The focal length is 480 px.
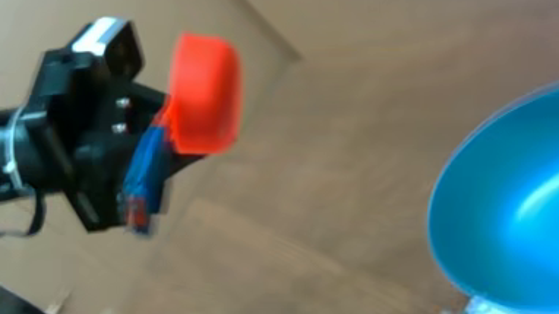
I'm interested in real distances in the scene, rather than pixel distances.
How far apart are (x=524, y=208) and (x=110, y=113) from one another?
12.29 inches

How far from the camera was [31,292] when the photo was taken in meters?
0.889

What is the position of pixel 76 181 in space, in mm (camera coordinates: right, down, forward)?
(-110, 13, 245)

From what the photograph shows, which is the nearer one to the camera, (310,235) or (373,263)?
(373,263)

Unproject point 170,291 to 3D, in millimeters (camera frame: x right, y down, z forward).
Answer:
(-197, 243, 832)

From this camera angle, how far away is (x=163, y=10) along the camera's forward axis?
94.5cm

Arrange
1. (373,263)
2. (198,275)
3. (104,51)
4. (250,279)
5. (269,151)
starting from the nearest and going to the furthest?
(104,51)
(373,263)
(250,279)
(198,275)
(269,151)

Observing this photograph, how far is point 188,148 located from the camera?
251mm

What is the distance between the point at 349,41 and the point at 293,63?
230 millimetres

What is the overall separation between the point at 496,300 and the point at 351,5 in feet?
1.877

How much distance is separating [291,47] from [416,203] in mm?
573

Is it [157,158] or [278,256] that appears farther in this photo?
[278,256]

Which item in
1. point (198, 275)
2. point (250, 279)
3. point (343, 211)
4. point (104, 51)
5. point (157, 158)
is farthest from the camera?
point (198, 275)

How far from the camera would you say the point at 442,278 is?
1.486ft

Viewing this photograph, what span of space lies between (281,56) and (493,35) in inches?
20.68

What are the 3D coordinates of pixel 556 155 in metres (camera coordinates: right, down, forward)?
(0.201, -0.001, 0.378)

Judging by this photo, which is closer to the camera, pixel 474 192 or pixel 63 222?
pixel 474 192

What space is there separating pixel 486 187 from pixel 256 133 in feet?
2.106

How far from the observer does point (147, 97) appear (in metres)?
0.271

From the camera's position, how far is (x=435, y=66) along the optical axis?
0.679m

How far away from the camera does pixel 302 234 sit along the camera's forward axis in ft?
2.149

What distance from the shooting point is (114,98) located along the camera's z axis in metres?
0.266

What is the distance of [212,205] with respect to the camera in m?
0.931
